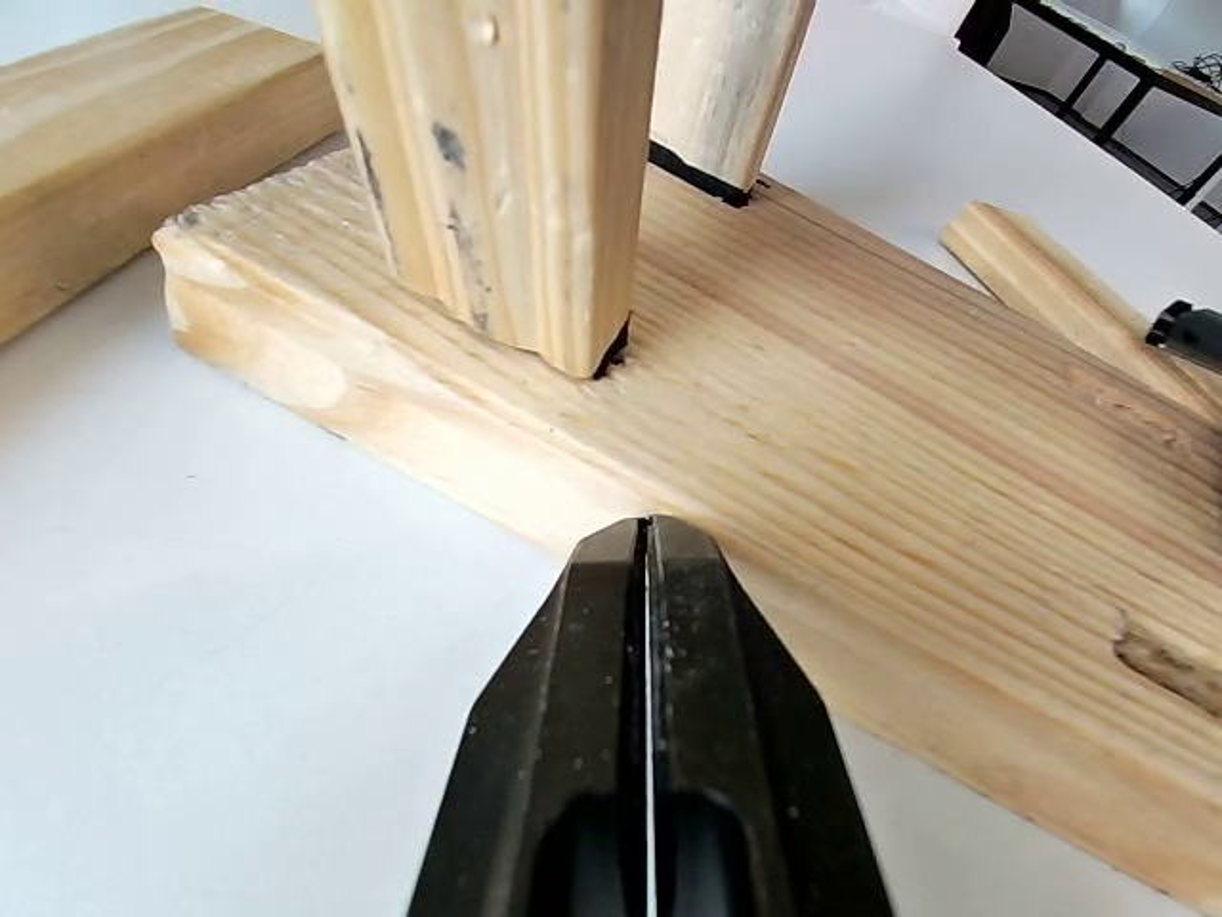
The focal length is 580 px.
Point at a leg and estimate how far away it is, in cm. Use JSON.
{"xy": [499, 115], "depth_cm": 8.5}
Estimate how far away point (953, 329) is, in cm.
15.4
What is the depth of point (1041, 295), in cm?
23.4
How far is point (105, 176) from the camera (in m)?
0.12
